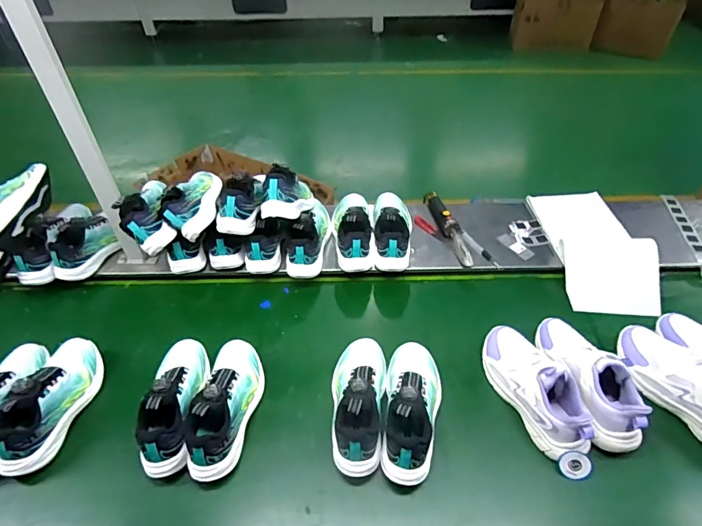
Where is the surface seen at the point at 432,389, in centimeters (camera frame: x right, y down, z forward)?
(14.0, 21.8, 74.9)

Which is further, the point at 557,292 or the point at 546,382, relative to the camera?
the point at 557,292

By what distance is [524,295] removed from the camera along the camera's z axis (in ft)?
3.064

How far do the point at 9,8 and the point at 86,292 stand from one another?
0.606 meters

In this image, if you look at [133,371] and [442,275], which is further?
[442,275]

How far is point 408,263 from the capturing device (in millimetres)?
966

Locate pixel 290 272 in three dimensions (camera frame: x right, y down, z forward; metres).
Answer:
(-0.135, 0.022, 0.967)

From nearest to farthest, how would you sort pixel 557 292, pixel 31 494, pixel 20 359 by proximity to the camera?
pixel 31 494 < pixel 20 359 < pixel 557 292

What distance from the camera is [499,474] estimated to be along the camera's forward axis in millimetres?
687

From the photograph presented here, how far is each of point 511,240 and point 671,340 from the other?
1.216 ft

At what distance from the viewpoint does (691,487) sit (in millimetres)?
756

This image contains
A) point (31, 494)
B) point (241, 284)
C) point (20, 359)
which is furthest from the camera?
point (241, 284)

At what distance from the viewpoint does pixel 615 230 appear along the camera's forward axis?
1.084m

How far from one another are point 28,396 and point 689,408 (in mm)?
1075

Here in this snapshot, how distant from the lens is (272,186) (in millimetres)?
873

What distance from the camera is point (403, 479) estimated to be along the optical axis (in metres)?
0.648

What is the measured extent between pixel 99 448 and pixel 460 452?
631 mm

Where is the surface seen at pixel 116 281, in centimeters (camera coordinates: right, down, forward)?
(-54.5, 4.2, 101.5)

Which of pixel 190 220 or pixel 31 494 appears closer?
pixel 31 494

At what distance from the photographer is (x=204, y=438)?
0.660m

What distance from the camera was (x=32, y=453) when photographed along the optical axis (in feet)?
2.274

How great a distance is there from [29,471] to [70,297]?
438 millimetres

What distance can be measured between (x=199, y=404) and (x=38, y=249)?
57.9 cm
